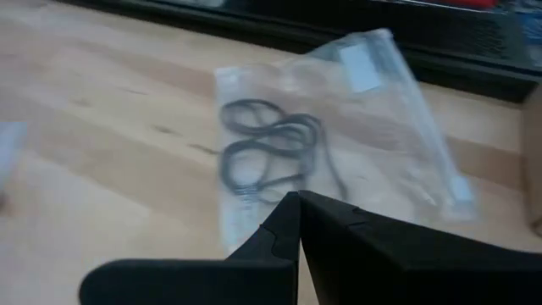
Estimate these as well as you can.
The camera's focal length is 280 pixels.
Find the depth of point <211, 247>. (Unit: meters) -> 0.162 m or so.
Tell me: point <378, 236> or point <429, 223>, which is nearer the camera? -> point <378, 236>
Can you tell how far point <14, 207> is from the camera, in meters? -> 0.187 m or so.
